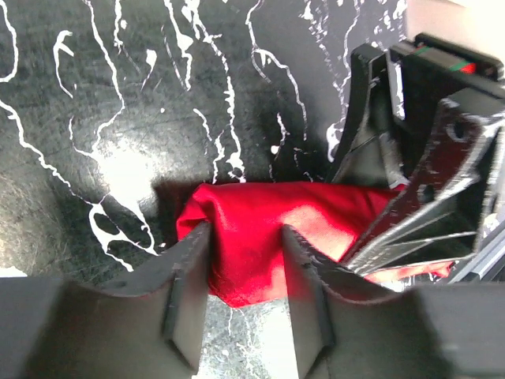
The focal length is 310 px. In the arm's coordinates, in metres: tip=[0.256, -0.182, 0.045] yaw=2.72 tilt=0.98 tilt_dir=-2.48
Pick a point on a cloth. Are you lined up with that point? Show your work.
Cloth: pixel (248, 213)
Going straight down, the gripper lands at: (249, 232)
Error right in the image: about -0.004 m
Error up in the image: about 0.010 m
Image right, in the arm's axes = (cos(yaw), sin(yaw)) = (cos(2.72), sin(2.72)) = (-0.912, 0.409)
Image up, in the arm's axes = (-sin(yaw), cos(yaw)) = (-0.409, -0.912)
Move = error right * image right + error up * image up = -0.004 * (-0.912, 0.409) + 0.010 * (-0.409, -0.912) = (0.000, -0.011) m
Goal = tip + move = (0.256, -0.182) + (0.000, -0.011) = (0.256, -0.193) m
Distance to move = sqrt(0.000^2 + (-0.011)^2) = 0.011 m
Lined up (within 0.02 m)? 0.011 < 0.02, so yes
